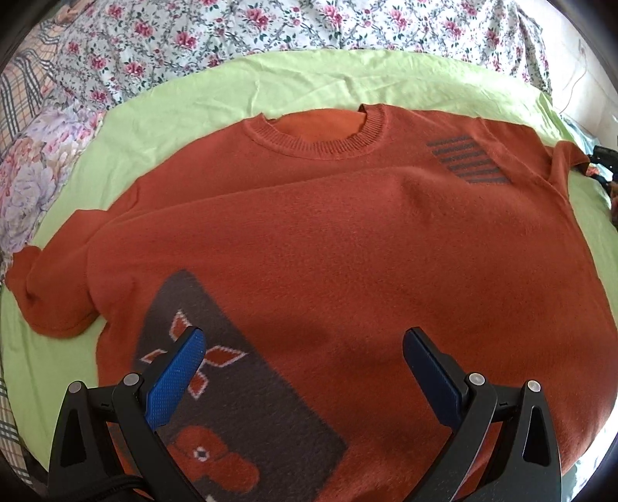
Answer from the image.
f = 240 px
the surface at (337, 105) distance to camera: 269 mm
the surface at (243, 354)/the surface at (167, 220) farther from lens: the surface at (167, 220)
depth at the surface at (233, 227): 154 mm
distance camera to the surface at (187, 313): 131 mm
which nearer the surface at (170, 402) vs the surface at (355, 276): the surface at (170, 402)
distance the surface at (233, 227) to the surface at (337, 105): 236 mm
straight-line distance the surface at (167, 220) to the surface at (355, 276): 139 mm
